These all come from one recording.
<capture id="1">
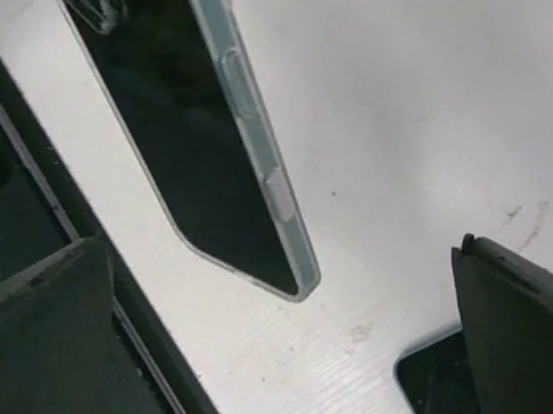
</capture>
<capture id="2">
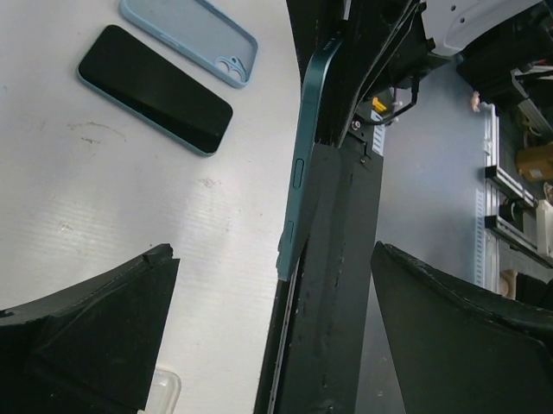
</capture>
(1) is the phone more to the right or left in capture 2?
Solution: Left
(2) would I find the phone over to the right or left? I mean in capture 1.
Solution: Left
